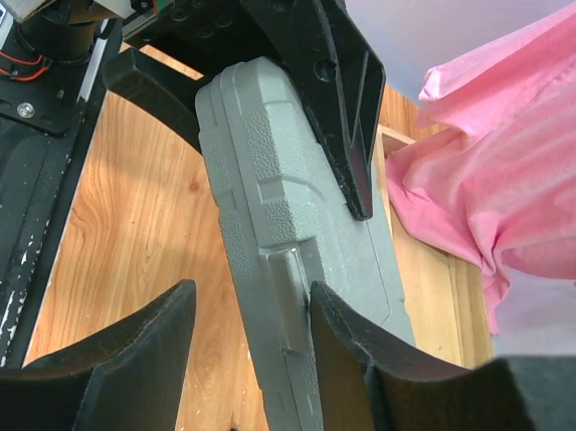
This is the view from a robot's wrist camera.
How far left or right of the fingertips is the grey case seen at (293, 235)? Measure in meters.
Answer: right: 0.016 m
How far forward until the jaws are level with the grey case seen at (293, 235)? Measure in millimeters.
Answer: roughly 18 mm
